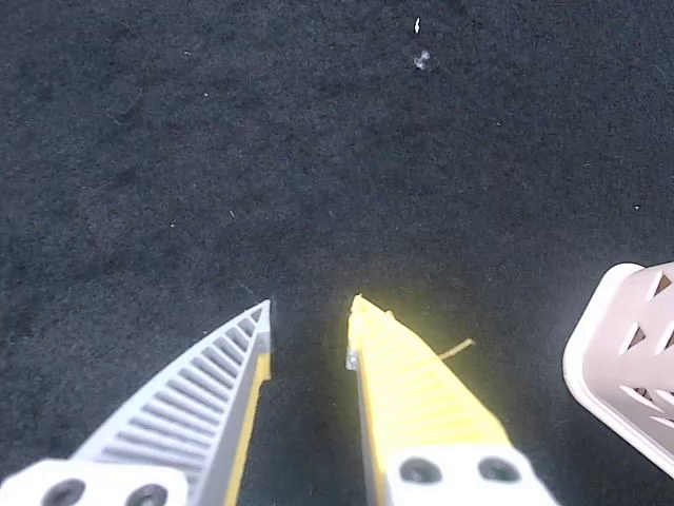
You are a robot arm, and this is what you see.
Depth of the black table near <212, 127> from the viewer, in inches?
The black table near <212, 127> sits about 7.7 in away.
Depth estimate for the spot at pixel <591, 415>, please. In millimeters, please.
About 207 mm from the camera.
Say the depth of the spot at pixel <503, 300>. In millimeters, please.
It's 209 mm away.
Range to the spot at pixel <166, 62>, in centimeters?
That's 19.7 cm.
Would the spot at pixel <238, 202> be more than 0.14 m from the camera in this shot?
yes
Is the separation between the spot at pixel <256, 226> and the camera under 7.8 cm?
no
